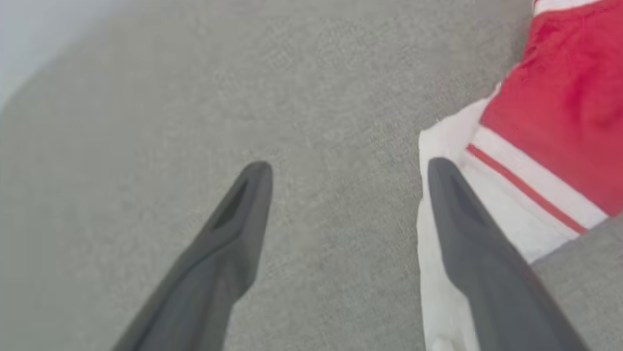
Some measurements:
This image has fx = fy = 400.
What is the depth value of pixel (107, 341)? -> Somewhere near 27.1 cm.
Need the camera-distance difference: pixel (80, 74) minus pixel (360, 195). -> By about 12.8 cm.
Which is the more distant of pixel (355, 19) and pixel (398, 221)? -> Pixel (355, 19) is the farther one.
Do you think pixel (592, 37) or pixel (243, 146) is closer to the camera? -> Pixel (592, 37) is closest.
